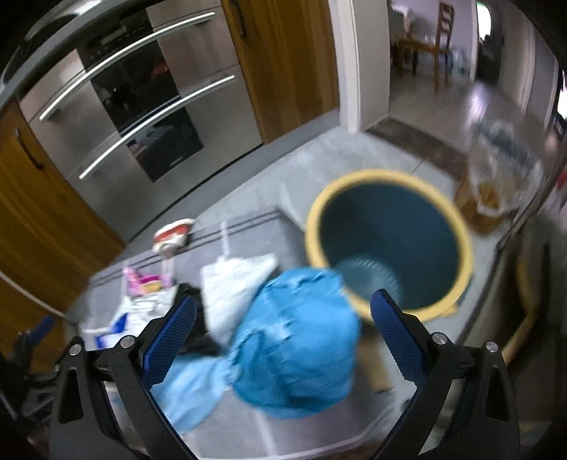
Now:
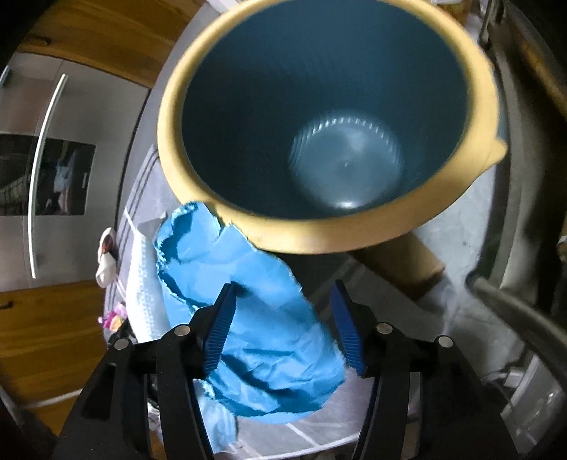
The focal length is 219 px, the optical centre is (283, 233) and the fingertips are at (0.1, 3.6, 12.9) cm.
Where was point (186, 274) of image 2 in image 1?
[299, 300]
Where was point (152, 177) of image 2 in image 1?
[269, 225]
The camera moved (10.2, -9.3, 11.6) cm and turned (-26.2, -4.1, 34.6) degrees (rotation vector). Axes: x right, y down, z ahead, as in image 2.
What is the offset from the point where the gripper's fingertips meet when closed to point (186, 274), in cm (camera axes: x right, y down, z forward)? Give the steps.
Same point in image 1: (299, 300)
Lens distortion: too large to triangulate
Estimated depth ~ 13.4 cm
Right of the camera ~ -6.5 cm
Down from the camera ~ 2.7 cm
Offset = (right, down, depth) - fingertips = (-6.5, 2.7, 13.4) - (0.1, 3.6, 12.9) = (-6.6, -0.9, 0.5) cm
Is that point where the fingertips would close? no
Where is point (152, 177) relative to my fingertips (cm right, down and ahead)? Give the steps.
Same point in image 1: (269, 225)
Lens distortion: too large to triangulate
Estimated depth ~ 22.3 cm
Right of the camera ~ -15.8 cm
Down from the camera ~ -6.8 cm
Offset = (right, down, depth) - fingertips = (-15.8, -6.8, 22.3) - (0.1, 3.6, 12.9) = (-15.9, -10.4, 9.4) cm
Is that point where the fingertips would close? no
